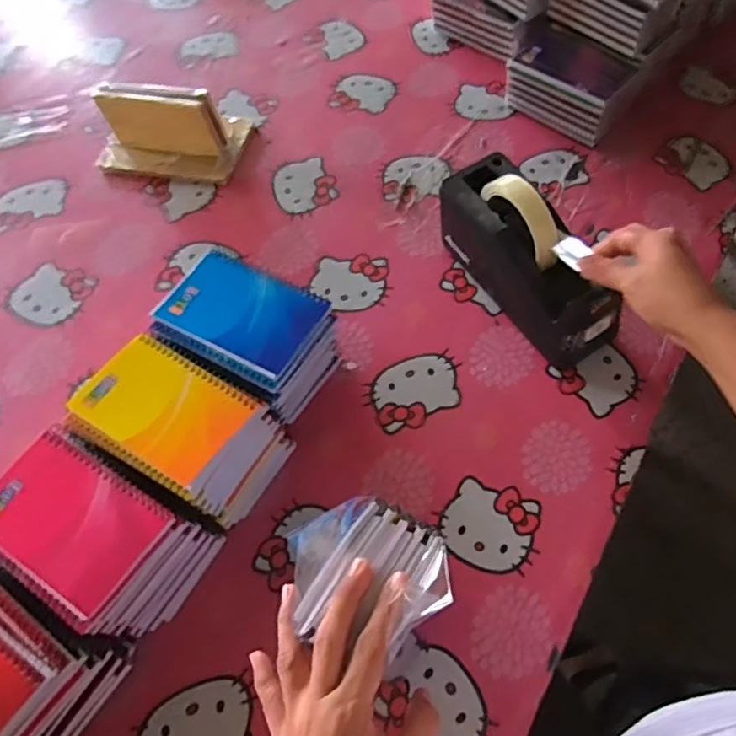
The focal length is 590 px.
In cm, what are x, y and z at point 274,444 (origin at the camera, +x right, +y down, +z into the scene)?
(-7.6, 6.8, 53.9)

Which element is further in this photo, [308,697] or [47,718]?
[47,718]

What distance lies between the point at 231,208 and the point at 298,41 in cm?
30.3

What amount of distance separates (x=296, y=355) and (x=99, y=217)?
0.367m

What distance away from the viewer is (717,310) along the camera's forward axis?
36.6 cm

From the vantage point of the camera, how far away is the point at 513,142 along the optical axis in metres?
0.694

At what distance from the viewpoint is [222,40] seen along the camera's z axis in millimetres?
861

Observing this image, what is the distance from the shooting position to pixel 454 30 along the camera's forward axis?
0.795 meters

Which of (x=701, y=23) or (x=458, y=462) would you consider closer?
(x=458, y=462)

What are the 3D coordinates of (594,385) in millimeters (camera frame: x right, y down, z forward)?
(220, 18, 535)

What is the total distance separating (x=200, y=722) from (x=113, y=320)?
0.391m

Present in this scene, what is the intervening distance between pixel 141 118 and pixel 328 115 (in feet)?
0.686

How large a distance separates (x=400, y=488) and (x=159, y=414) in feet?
0.665

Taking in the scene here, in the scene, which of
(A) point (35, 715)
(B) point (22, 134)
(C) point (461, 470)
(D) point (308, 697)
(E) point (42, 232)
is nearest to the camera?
(D) point (308, 697)

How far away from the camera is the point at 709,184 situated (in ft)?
2.054

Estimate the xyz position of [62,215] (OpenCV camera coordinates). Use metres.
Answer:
(-0.332, -0.171, 0.740)

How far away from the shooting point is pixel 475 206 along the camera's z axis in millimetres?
542

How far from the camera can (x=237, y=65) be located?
0.823 m

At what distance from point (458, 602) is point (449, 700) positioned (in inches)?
2.72

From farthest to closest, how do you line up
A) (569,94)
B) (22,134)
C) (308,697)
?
1. (22,134)
2. (569,94)
3. (308,697)

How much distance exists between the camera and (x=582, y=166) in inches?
26.19

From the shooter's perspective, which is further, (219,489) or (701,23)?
(701,23)

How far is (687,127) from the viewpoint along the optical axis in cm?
70.2
